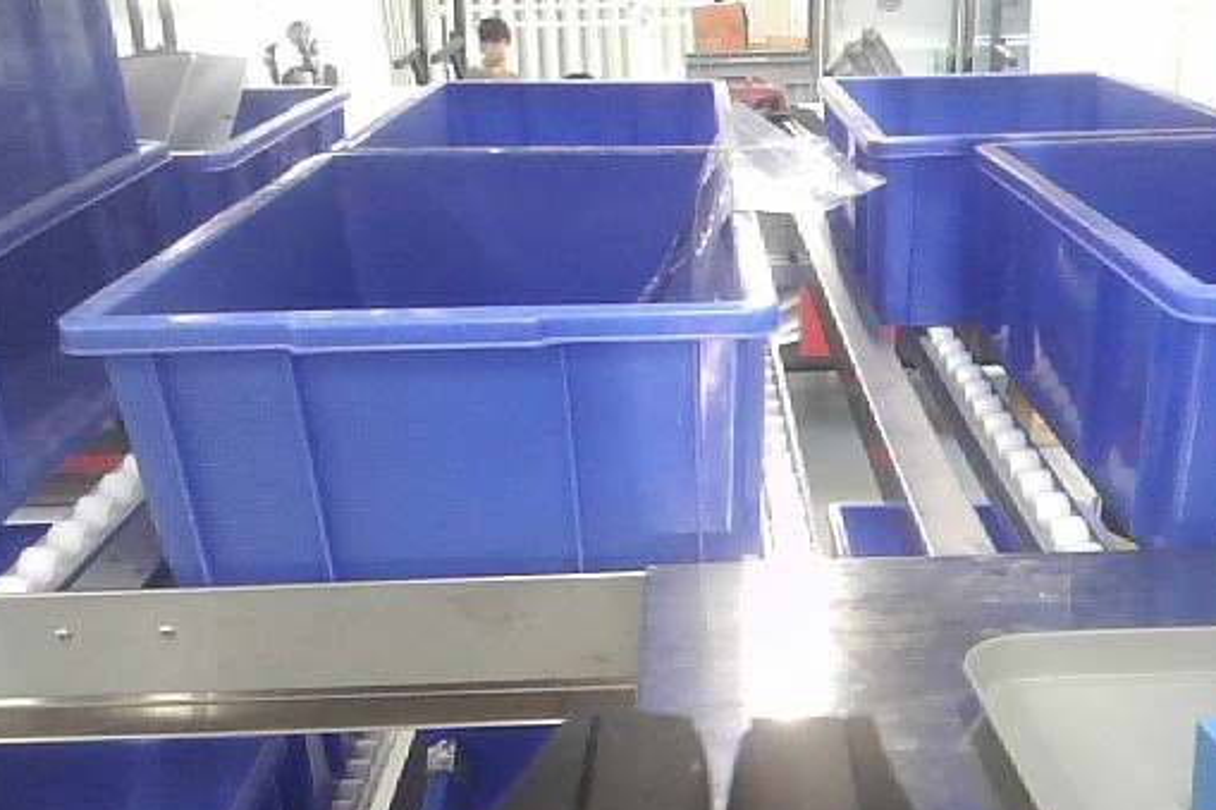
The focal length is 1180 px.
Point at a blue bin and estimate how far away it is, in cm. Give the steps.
Position in the image: (488, 371)
Opposite edges: (110, 373), (762, 351)
Size in the image = sqrt((762 - 110)^2 + (373 - 351)^2) = 652 px
Actual size: about 31.9 cm
Distance from the camera = focal length * actual size / size in the image = 1180 * 31.9 / 652 = 57.7 cm
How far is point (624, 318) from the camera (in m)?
0.57
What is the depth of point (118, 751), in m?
1.12
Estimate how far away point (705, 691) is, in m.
0.49
